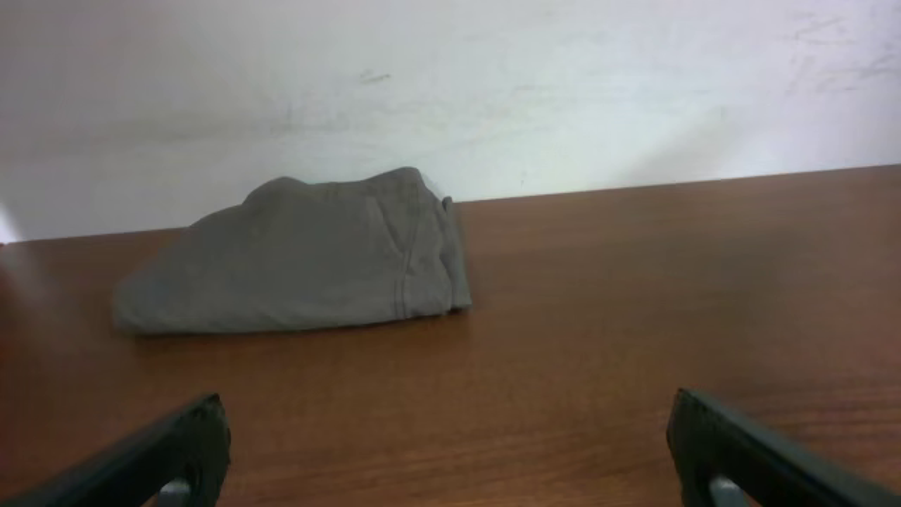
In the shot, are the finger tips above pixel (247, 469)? Yes.
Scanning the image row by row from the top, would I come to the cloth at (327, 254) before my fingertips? Yes.
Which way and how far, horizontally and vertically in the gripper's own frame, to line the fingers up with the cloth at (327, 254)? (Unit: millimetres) You'd move 126 millimetres to the left and 130 millimetres down.
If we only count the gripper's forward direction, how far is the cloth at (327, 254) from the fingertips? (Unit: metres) Around 0.344 metres forward.
